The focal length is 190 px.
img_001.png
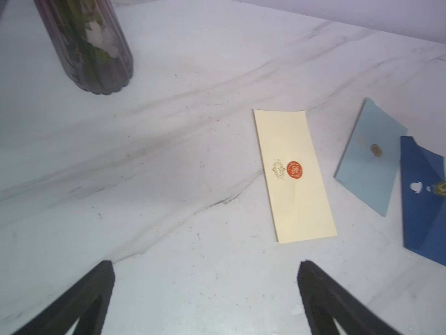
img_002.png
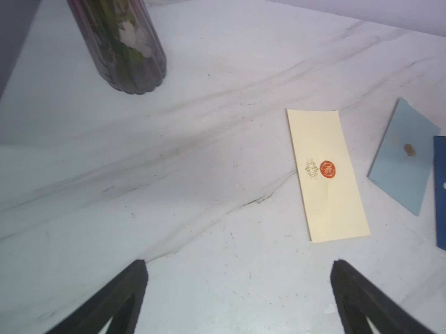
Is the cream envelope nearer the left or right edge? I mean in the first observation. Right
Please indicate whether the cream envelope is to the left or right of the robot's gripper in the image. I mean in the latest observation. Right
